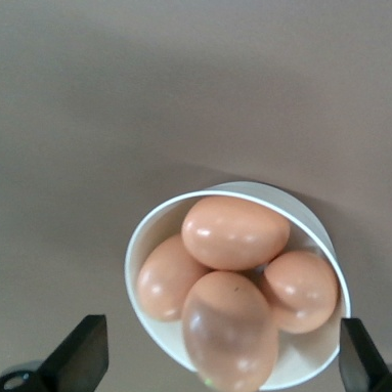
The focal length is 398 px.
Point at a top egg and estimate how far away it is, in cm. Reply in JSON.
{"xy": [235, 232], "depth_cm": 18.5}
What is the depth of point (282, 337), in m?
0.222
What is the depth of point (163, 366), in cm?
29.6
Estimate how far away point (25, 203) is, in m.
0.278
